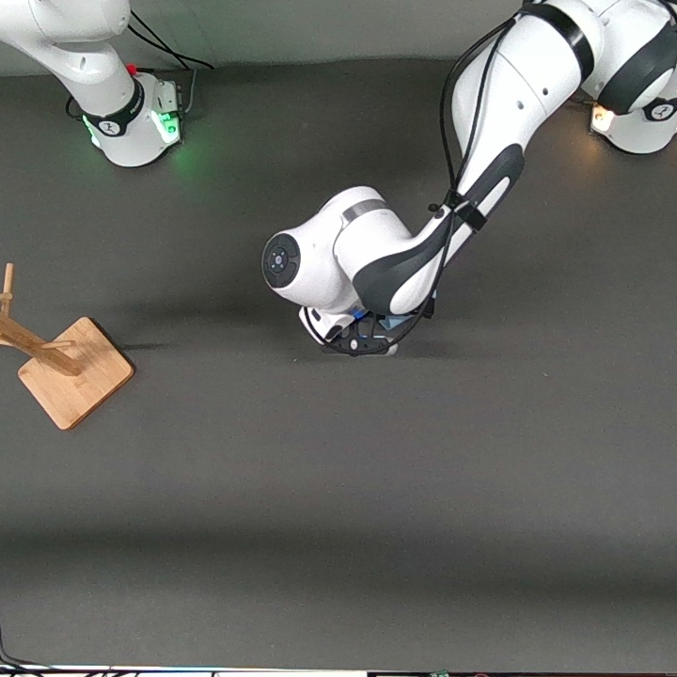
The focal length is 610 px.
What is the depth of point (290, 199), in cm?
122.3
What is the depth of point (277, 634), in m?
0.952
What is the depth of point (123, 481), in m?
1.034
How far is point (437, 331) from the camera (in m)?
1.113
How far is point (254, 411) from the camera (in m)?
1.076
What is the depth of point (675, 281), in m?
1.126
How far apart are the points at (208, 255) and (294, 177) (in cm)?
23.5
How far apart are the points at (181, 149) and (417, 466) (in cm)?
80.7
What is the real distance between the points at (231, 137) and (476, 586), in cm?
98.3
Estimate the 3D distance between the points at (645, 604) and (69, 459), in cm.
96.8
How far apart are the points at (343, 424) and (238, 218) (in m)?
0.467
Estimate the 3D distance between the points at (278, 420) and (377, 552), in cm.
27.7
